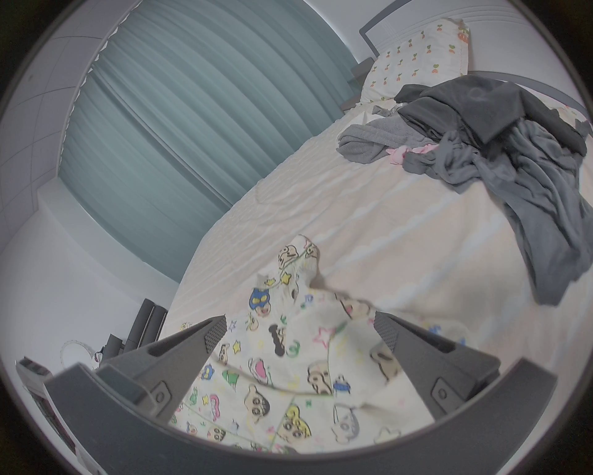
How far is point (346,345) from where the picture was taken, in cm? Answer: 12.3 cm
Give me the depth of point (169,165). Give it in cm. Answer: 113.8 cm
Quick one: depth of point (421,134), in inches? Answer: 9.1 in
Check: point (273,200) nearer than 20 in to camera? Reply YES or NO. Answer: NO
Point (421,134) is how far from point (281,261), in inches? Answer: 14.7 in
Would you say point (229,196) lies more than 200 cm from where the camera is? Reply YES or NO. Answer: NO
